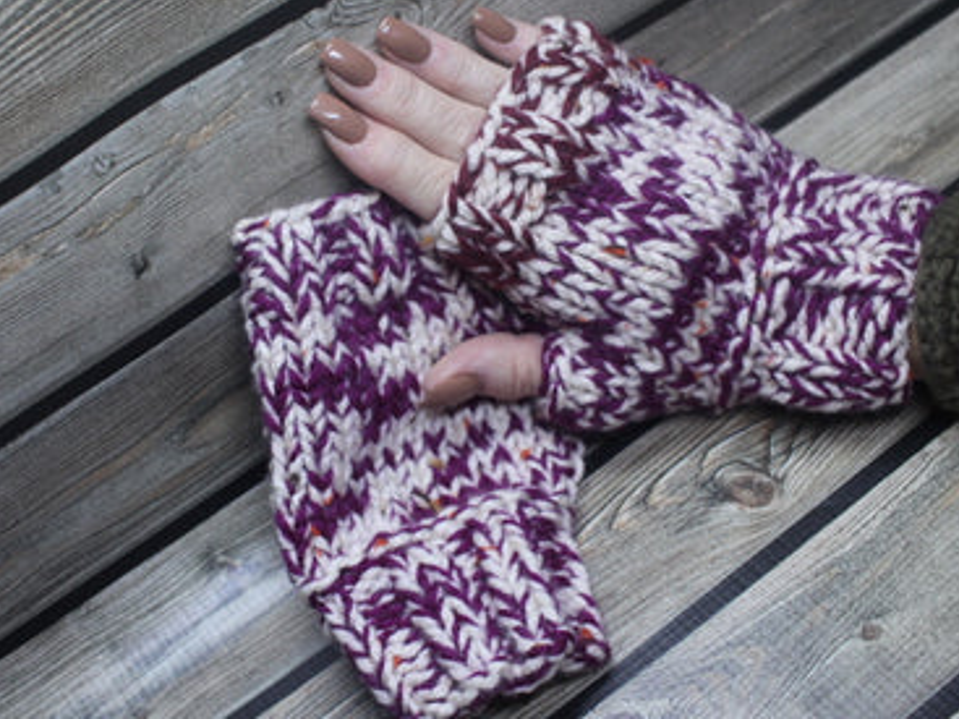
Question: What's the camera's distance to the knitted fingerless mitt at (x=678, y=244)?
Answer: ~24.5 in

